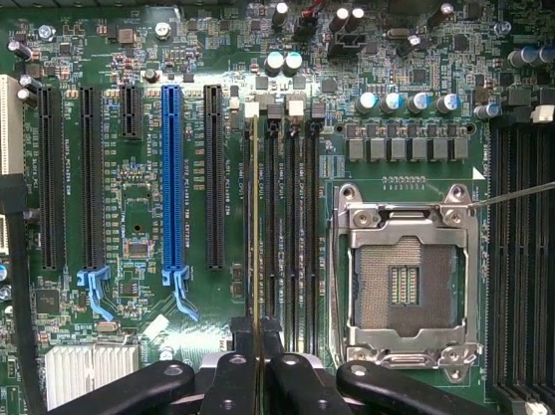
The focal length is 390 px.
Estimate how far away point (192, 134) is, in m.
0.199
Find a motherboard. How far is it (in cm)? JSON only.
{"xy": [243, 158], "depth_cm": 19.8}
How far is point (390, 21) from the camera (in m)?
0.197
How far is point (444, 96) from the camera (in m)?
0.194
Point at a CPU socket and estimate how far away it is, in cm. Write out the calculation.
Position in the image: (412, 253)
Edge pixels: (405, 203), (407, 367)
Size in pixels = √((407 - 405)² + (367 - 203)²) = 164 px
Real size ≈ 8.3 cm
Depth = focal length · real size / size in pixels = 390 · 8.3 / 164 = 19.7 cm
